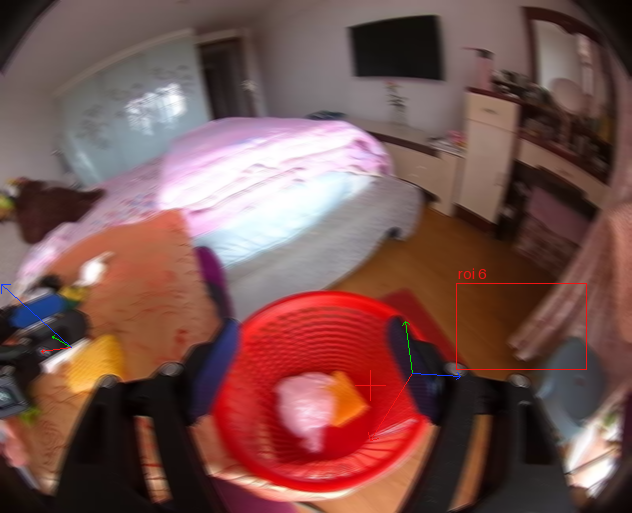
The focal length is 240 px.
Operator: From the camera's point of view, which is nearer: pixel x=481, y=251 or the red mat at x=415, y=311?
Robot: The red mat at x=415, y=311.
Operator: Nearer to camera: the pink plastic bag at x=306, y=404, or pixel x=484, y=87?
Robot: The pink plastic bag at x=306, y=404.
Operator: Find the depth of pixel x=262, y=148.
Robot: 72.8cm.
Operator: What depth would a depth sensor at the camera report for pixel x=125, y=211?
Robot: 84.0cm.
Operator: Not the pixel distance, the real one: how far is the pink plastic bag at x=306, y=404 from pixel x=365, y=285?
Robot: 75.7cm.
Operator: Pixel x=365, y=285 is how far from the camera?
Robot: 99.2cm.
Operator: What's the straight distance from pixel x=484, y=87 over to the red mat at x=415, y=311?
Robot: 118.4cm.
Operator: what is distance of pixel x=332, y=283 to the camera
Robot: 99.0cm.
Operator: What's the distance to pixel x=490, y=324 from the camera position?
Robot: 73.9cm.
